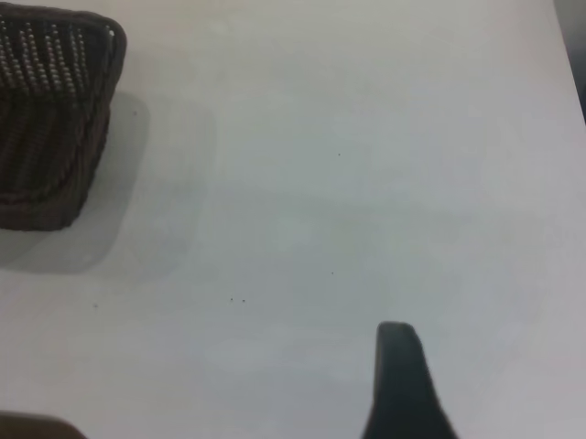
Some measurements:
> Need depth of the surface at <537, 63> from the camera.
About 61.5 centimetres.
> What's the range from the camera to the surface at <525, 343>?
About 44.8 centimetres.
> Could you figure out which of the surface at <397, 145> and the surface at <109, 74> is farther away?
The surface at <397, 145>.
